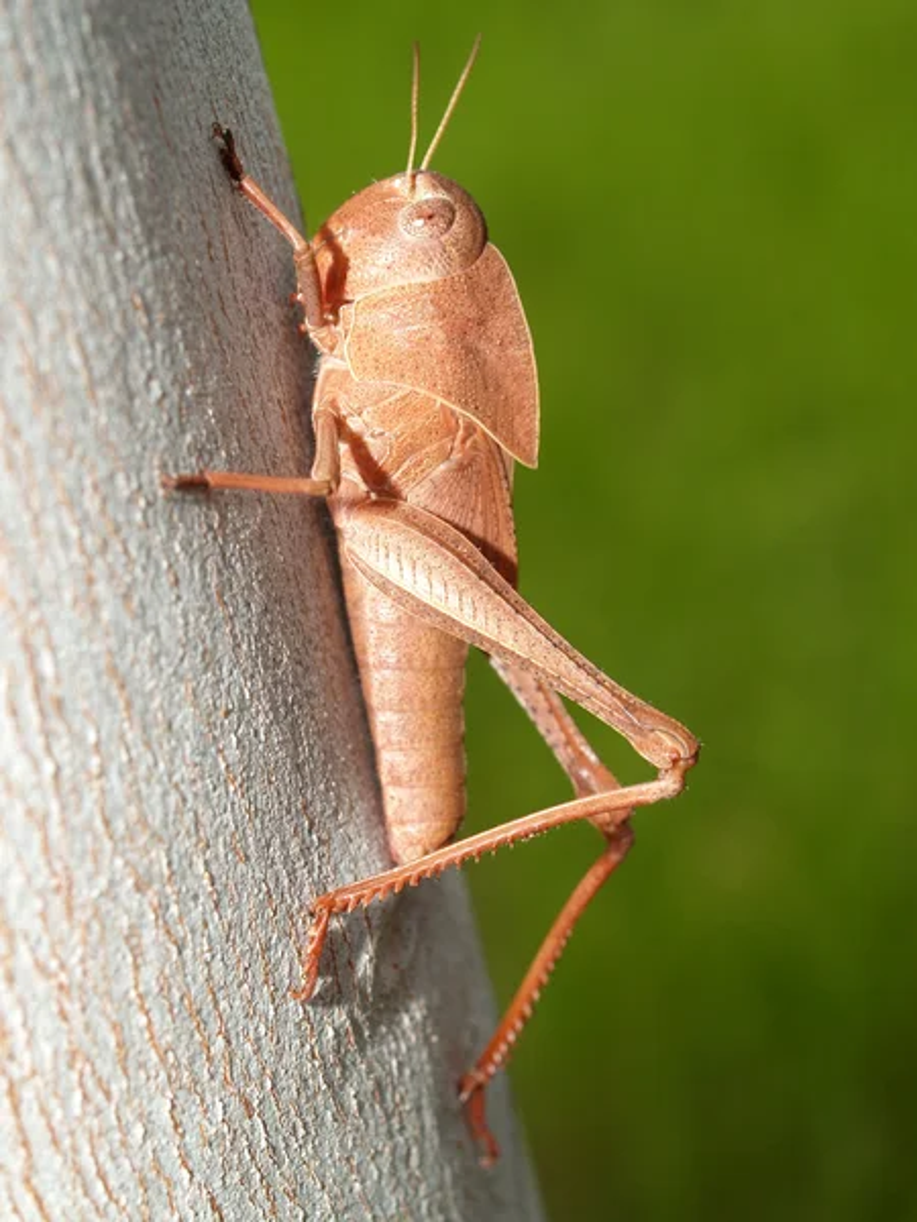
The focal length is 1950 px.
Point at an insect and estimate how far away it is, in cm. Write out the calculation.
Position in the image: (441, 538)
Edges: (416, 49), (490, 1157)
Size in the image = √((490 - 416)² + (1157 - 49)²) = 1110 px
Actual size ≈ 6.4 cm
Depth = focal length × actual size / size in the image = 1950 × 6.4 / 1110 = 11.2 cm
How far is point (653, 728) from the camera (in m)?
0.112
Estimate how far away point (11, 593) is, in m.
0.074
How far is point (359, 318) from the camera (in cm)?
11.1
